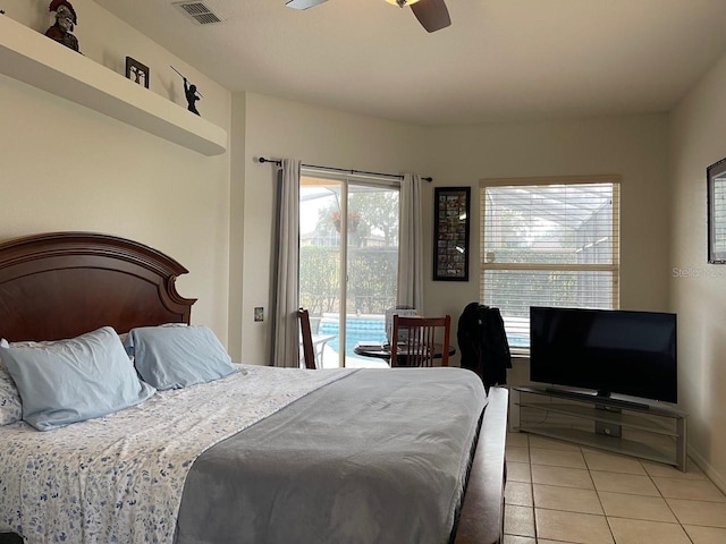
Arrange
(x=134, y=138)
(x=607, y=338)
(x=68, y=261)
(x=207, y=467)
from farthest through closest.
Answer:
(x=607, y=338) > (x=134, y=138) > (x=68, y=261) > (x=207, y=467)

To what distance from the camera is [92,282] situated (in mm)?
2824

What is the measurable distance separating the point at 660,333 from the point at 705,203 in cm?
97

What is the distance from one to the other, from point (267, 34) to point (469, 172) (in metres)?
2.43

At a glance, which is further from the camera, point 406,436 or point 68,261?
point 68,261

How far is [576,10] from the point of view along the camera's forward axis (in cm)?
286

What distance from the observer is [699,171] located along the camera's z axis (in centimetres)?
386

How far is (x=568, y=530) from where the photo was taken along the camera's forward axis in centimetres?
287

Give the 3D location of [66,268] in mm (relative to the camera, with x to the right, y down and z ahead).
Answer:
(-1449, -19, 2672)

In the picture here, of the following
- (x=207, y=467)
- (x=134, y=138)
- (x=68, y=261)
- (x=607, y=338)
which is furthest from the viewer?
(x=607, y=338)

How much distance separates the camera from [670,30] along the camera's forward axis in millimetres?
3068

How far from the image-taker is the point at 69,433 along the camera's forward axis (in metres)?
1.96

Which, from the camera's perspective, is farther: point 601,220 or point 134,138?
point 601,220

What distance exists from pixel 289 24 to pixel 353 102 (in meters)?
1.42

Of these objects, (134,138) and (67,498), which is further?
(134,138)

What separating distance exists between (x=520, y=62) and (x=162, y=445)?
3120 millimetres

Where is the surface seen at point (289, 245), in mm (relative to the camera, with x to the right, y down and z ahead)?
(-583, -212, 4355)

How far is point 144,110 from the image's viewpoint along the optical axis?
2.97 m

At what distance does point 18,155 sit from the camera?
2.57 m

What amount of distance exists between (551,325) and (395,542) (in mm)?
3369

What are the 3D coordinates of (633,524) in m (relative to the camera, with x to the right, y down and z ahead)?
(1.46, 1.36, 2.95)

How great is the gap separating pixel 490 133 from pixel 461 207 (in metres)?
0.73

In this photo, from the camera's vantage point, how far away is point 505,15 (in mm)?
2918
